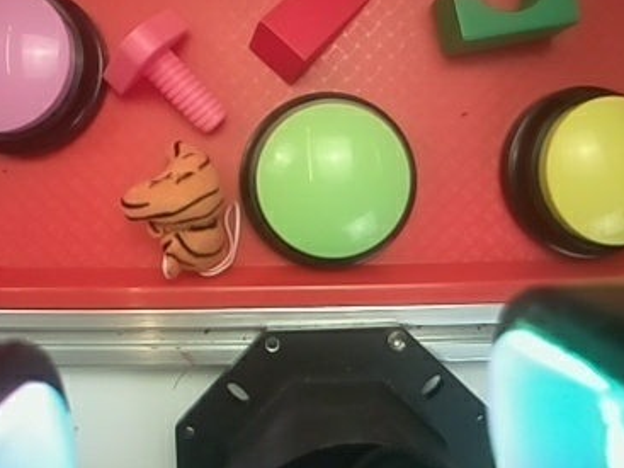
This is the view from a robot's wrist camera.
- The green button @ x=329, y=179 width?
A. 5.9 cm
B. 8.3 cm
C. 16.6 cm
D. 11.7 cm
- B.
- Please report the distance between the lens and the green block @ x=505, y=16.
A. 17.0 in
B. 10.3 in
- B.
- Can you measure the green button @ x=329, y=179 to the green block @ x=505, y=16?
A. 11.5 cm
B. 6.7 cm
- A.
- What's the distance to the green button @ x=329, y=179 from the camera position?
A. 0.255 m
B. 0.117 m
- A.
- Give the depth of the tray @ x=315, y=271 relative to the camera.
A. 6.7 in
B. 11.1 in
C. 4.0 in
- B.
